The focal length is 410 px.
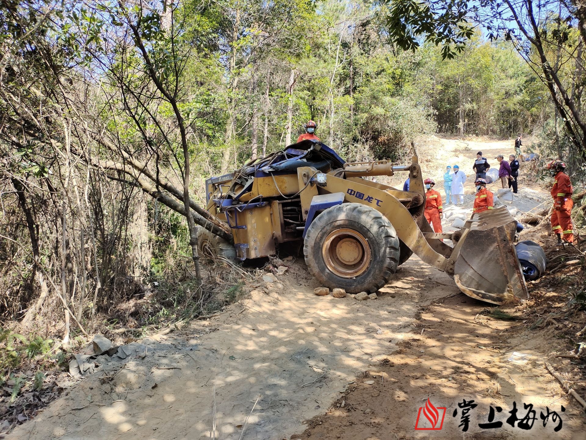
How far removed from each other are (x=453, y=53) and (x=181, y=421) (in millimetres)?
5409

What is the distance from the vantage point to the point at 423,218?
7.30 m

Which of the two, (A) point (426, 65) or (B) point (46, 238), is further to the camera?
(A) point (426, 65)

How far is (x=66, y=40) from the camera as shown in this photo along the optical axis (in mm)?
4531

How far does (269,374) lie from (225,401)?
54 cm

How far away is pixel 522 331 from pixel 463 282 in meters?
1.07

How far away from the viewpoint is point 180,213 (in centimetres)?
621

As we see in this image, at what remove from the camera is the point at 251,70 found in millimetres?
17594

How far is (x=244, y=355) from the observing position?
4371 mm

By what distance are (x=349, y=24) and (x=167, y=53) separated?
21356 mm

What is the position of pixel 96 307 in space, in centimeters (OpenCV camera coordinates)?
(-253, 113, 529)

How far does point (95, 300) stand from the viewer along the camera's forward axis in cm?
495

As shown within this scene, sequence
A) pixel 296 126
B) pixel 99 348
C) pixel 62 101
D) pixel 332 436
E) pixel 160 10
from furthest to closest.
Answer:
pixel 296 126 > pixel 160 10 > pixel 62 101 > pixel 99 348 > pixel 332 436

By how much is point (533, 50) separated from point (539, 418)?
7.38m

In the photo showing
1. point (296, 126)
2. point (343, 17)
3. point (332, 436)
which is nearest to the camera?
point (332, 436)

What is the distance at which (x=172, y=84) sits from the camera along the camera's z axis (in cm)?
559

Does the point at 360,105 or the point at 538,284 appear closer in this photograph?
the point at 538,284

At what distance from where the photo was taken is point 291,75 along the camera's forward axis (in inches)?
753

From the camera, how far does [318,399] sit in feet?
11.3

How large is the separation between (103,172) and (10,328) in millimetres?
2047

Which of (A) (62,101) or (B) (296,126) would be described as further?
(B) (296,126)

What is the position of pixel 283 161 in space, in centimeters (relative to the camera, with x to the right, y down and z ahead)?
(-16, -102, 717)

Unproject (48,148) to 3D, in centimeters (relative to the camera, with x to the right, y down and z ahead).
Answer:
(-278, -81, 466)
